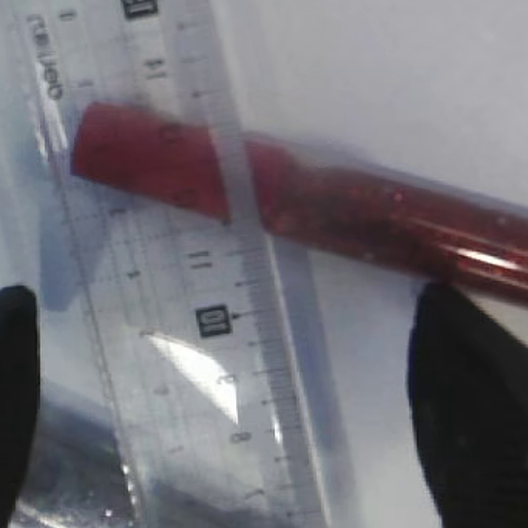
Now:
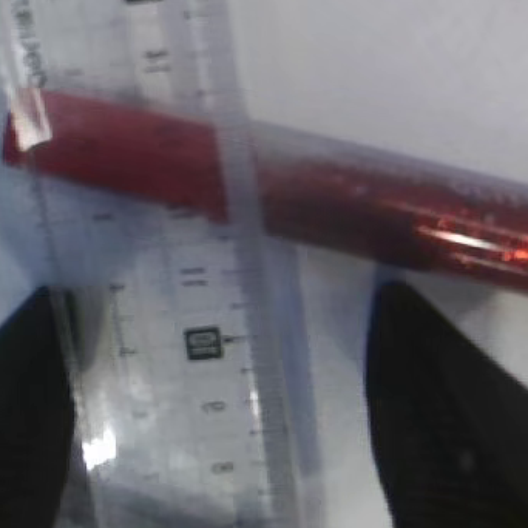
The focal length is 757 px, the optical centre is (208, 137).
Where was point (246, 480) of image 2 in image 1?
[262, 449]
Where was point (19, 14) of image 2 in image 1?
[37, 36]
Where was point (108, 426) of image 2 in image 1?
[133, 402]
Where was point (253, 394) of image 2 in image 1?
[263, 365]
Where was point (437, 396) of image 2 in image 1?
on the gripper
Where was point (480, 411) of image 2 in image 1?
on the gripper
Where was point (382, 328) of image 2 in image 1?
on the gripper
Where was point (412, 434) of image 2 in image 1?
on the gripper
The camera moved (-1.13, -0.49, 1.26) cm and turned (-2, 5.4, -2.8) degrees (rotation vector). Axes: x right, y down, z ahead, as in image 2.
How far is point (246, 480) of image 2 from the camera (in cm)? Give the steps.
Match in image 1: (262, 449)
Lens distortion: small
Corrected for the turn = (262, 449) rotated by (2, -5.4, 2.8) degrees = (176, 419)
Disparity in x = 176 - 246 = -70 px
Pixels from centre = 176 - 208 = -32 px
Depth = (focal length * move right - pixels from centre * move ahead) / disparity = (757 * (-1.13) - (-32) * 1.26) / (-70) = (-855.41 - (-40.32)) / (-70) = -815.09 / (-70) = 11.6 cm
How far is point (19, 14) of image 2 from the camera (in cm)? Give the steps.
Match in image 1: (37, 36)
Lens distortion: small
Corrected for the turn = (37, 36) rotated by (2, -5.4, 2.8) degrees = (-35, -4)
Disparity in x = -35 - 19 = -54 px
Pixels from centre = -35 - 208 = -243 px
Depth = (focal length * move right - pixels from centre * move ahead) / disparity = (757 * (-1.13) - (-243) * 1.26) / (-54) = (-855.41 - (-306.18)) / (-54) = -549.23 / (-54) = 10.2 cm
